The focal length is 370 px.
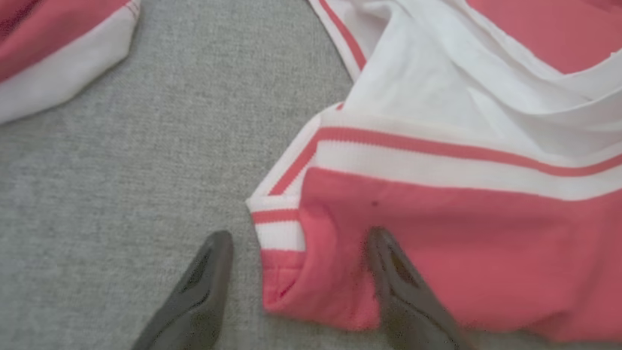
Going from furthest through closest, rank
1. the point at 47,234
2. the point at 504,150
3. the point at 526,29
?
the point at 526,29 > the point at 504,150 > the point at 47,234

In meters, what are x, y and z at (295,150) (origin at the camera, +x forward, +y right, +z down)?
(0.111, -0.005, -0.007)

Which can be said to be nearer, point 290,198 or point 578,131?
point 290,198

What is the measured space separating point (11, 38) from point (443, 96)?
0.123m

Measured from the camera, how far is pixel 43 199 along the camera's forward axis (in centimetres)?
9.5

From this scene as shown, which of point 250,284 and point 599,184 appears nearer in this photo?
point 250,284

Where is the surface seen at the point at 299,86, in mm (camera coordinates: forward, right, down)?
(139, -4, -32)

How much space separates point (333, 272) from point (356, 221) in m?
0.016

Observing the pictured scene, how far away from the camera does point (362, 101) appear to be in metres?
0.106

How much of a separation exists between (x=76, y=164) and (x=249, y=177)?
4.9 cm

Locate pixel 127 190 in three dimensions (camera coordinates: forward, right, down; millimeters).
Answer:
(102, -52, 4)

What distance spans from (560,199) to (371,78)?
69 mm

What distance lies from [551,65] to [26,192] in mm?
210

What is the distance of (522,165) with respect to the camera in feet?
0.368

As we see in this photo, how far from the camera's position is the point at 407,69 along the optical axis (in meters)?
0.114

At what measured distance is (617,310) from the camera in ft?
0.348

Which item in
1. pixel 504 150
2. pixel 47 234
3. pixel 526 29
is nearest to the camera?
pixel 47 234

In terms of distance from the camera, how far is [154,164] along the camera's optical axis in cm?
10.8

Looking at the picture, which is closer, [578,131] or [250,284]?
[250,284]

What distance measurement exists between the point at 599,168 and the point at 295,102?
11.0 centimetres

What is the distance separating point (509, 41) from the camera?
0.482 feet

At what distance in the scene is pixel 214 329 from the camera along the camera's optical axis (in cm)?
7.9

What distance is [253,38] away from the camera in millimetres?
149
